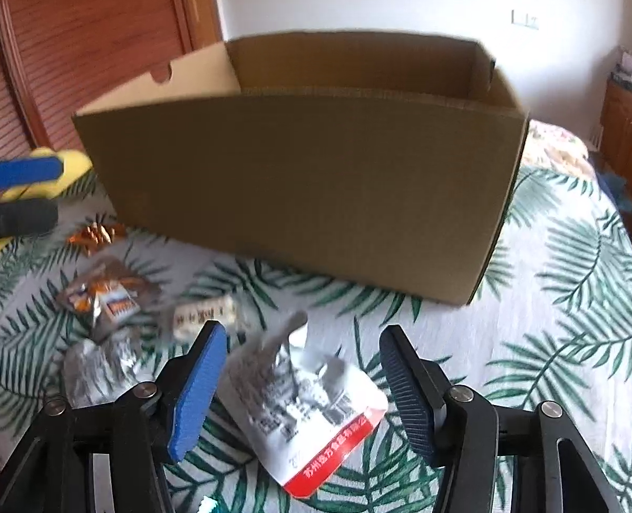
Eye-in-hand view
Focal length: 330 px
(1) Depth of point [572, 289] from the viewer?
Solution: 0.178 m
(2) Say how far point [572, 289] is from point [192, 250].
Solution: 0.290 m
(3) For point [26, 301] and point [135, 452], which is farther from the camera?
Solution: point [26, 301]
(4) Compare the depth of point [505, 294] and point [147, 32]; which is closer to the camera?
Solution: point [505, 294]
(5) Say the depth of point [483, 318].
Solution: 0.177 m
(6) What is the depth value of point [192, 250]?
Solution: 0.243 m
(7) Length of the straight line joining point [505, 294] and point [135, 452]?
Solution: 0.211 m
